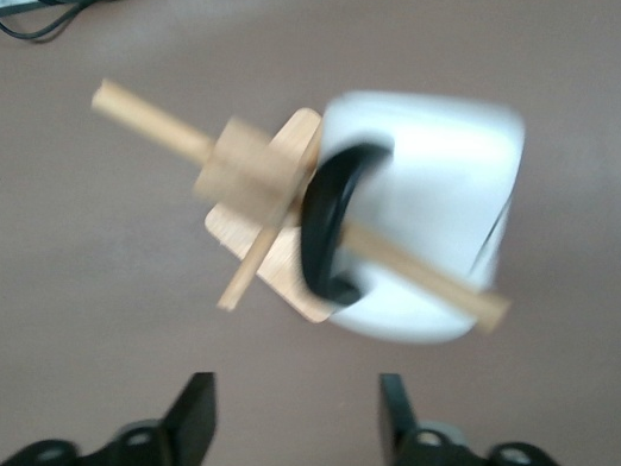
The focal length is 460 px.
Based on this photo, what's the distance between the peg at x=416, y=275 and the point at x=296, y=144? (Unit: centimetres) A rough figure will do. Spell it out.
thirty-three centimetres
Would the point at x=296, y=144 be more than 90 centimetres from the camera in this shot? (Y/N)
N
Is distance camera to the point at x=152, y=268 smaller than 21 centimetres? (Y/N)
N
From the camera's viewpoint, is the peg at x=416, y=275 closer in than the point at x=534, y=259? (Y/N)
Y
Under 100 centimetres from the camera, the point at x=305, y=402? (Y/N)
Y
